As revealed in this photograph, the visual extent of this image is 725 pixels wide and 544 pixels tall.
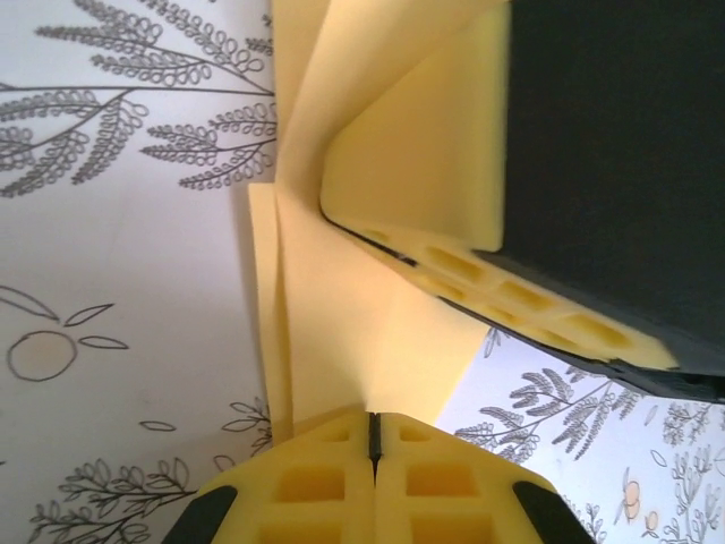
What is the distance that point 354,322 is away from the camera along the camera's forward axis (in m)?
0.09

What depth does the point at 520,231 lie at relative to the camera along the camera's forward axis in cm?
5.3

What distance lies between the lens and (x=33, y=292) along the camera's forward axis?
6.8 centimetres

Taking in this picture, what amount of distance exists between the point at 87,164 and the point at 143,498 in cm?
5.7

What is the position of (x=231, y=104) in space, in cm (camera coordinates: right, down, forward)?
(-2.6, -3.2, 8.4)

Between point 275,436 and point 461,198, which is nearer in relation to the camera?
point 461,198

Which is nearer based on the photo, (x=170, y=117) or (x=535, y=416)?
(x=170, y=117)

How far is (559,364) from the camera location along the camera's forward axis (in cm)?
13.7

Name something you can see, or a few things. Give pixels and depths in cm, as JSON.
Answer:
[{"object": "sheet", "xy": [339, 339], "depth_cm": 9.3}]

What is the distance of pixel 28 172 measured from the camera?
6.7 cm

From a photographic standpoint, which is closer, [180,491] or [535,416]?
[180,491]

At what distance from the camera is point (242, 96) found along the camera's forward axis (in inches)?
3.37

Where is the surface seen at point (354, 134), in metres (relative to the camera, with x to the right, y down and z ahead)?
(-0.002, -0.024, 0.077)

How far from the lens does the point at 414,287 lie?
0.10m

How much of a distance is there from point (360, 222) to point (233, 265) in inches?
1.08

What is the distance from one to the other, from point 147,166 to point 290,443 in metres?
0.05

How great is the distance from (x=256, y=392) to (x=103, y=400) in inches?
1.02

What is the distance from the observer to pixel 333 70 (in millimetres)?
87
